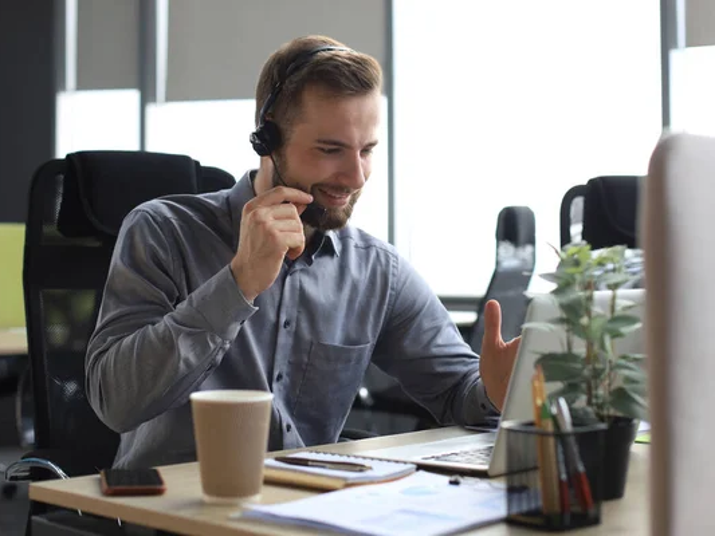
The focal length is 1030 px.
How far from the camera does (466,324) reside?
12.4ft

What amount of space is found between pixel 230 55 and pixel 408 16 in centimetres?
103

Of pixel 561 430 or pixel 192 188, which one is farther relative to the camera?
pixel 192 188

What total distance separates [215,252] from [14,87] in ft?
15.2

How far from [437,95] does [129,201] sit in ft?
10.2

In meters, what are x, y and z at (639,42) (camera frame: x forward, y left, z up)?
(4.31, -1.18, 0.95)

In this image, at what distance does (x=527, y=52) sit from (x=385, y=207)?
101cm

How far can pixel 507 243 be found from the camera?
133 inches

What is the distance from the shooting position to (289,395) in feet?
5.76

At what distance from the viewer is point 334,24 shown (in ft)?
16.9

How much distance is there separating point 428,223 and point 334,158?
3180 mm

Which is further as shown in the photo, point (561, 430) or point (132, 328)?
point (132, 328)

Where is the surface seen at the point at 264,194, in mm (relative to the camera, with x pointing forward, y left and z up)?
(1512, 136, 107)

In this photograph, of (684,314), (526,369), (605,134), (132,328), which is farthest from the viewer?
(605,134)

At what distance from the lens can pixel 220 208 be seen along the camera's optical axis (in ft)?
5.96

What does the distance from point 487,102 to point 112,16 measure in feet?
7.89

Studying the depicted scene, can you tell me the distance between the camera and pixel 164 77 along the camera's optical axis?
5689 mm

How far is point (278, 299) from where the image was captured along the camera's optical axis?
69.2 inches

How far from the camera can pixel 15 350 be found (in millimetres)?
3138

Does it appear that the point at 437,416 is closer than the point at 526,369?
No

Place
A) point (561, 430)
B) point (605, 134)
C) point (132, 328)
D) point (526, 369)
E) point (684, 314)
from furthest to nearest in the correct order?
point (605, 134) > point (132, 328) > point (526, 369) > point (561, 430) > point (684, 314)

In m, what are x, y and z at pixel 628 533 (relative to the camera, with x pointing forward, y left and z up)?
(0.90, -0.24, -0.23)

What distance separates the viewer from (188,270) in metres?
1.70
